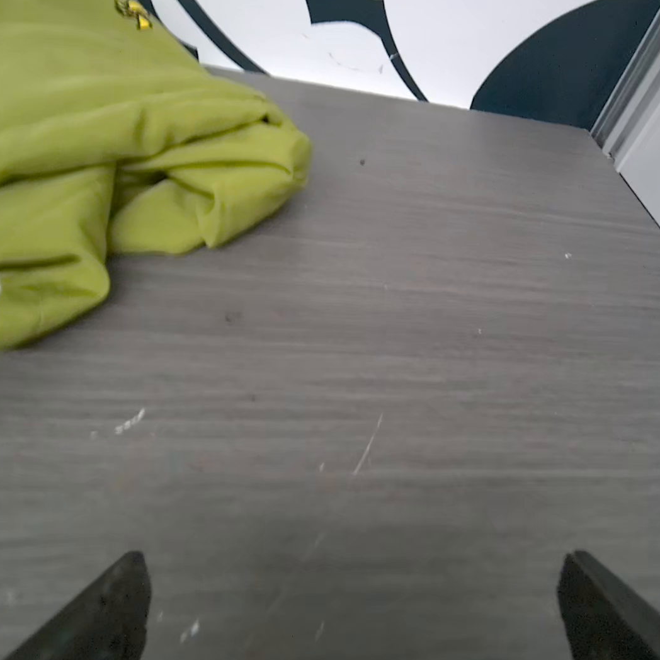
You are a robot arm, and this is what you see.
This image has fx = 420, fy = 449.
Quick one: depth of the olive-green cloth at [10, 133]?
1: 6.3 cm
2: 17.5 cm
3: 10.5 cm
2
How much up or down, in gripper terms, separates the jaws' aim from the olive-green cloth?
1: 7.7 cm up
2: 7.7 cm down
1
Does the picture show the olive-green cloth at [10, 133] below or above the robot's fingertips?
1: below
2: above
2
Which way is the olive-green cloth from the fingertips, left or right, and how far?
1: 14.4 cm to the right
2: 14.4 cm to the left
2
